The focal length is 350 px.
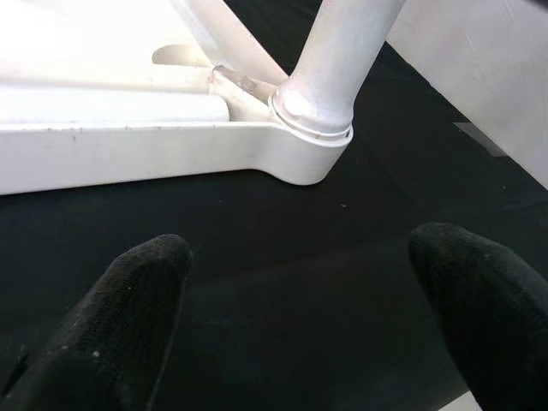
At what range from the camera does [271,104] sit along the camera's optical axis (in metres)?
0.21

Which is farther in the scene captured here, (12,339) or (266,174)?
(266,174)

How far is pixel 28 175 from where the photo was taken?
0.536ft

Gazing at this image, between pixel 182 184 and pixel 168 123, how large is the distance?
4.2 centimetres

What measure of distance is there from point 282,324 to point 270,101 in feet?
0.43

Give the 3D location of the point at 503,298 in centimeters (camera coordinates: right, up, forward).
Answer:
(4.3, -1.8, 6.6)

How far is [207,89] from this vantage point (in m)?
0.23

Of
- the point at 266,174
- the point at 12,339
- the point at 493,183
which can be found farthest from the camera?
the point at 493,183

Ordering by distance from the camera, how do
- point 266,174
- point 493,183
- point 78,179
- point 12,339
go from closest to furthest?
point 12,339, point 78,179, point 266,174, point 493,183

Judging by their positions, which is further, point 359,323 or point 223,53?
point 223,53

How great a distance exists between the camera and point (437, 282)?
0.276 ft

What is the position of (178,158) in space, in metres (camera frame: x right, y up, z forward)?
(-0.057, 0.027, 0.197)

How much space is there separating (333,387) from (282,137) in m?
0.14

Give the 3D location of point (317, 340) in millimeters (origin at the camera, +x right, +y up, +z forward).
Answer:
(20, -69, 180)

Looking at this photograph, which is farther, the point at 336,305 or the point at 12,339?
the point at 336,305

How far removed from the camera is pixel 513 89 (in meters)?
0.41

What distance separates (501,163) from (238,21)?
336 mm

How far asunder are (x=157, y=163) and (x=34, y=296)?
8.5 centimetres

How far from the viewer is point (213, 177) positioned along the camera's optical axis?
0.724 feet

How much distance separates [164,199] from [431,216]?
0.691 feet

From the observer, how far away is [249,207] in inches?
8.50

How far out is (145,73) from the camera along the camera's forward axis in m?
0.21

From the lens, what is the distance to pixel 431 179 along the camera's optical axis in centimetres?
32.2
